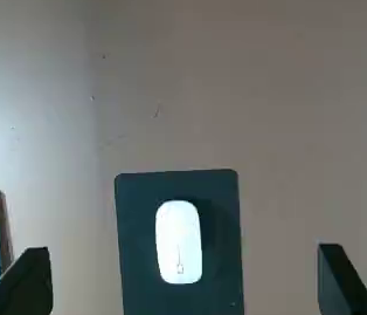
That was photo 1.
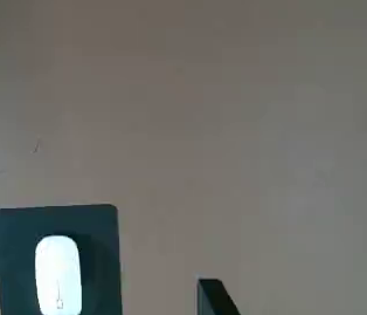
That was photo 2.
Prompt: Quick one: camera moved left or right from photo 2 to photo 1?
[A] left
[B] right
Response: A

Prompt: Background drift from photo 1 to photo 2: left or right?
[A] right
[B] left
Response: B

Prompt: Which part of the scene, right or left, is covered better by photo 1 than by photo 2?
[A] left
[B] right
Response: A

